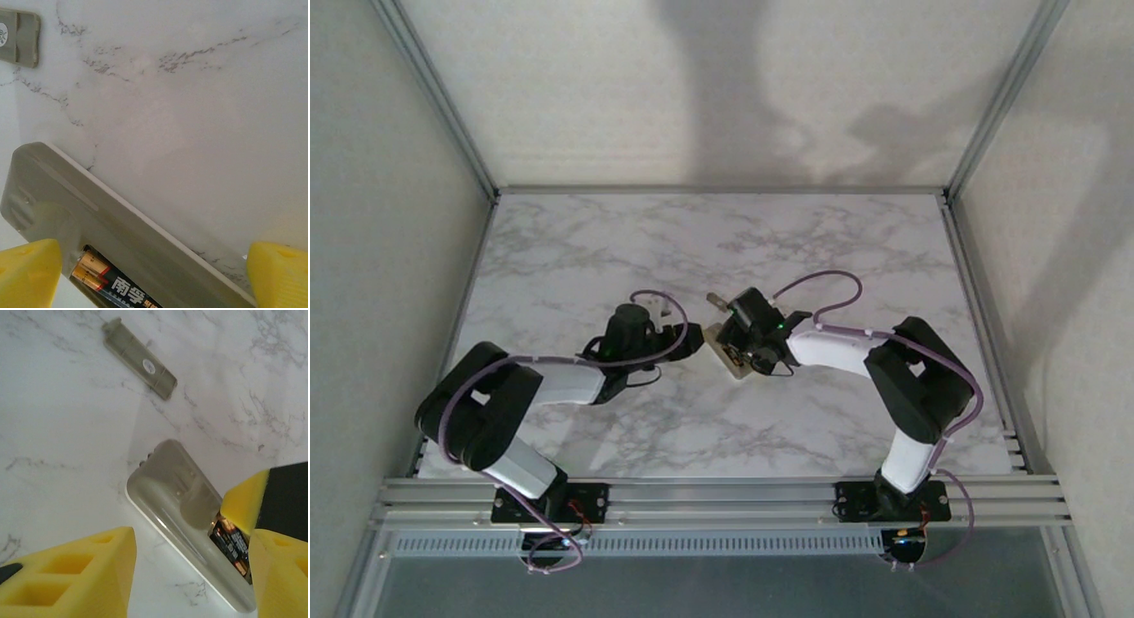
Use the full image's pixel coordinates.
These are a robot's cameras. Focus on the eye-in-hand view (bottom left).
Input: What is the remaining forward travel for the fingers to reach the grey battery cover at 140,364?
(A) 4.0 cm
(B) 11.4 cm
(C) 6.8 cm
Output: (B) 11.4 cm
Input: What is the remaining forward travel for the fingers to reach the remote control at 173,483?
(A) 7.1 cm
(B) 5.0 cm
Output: (B) 5.0 cm
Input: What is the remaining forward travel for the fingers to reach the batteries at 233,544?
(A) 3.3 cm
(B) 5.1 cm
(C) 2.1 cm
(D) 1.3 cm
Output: (B) 5.1 cm
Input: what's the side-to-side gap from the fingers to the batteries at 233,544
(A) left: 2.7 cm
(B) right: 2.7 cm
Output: (B) right: 2.7 cm
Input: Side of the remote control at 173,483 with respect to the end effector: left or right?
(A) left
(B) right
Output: (A) left
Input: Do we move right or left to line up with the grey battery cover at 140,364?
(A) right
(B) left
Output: (B) left
